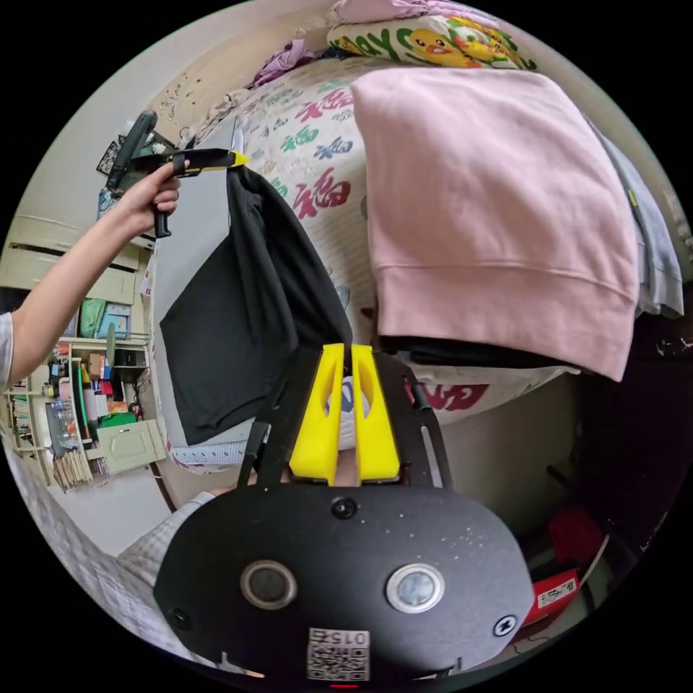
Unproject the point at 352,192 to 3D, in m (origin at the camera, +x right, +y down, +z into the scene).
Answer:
(0.006, -0.338, 0.350)

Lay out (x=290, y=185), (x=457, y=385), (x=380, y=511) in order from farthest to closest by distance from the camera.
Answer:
1. (x=290, y=185)
2. (x=457, y=385)
3. (x=380, y=511)

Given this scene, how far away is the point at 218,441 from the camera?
1.415 feet

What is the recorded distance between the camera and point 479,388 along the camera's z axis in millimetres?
292

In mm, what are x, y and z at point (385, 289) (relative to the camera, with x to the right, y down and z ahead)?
(46, -83, 254)

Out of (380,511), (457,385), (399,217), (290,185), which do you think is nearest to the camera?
(380,511)

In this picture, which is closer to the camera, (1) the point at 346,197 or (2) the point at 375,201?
(2) the point at 375,201

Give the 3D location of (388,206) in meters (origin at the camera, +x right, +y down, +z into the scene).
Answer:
(0.053, -0.200, 0.231)

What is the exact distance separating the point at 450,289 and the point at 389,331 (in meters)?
0.093

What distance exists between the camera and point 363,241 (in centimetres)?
34.9

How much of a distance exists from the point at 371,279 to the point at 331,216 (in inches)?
6.73

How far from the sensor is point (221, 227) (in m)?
0.479

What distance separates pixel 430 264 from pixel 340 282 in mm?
183

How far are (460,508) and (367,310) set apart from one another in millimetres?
331

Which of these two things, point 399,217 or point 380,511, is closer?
point 380,511

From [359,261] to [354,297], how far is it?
6.8cm

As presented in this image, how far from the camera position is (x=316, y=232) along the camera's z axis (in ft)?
1.241

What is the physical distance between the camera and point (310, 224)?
384mm

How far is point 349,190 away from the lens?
1.155ft

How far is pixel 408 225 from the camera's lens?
0.223 meters

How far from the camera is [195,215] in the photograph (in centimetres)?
55.2

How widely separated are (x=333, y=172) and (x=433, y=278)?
0.387m

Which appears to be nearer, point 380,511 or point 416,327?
point 380,511
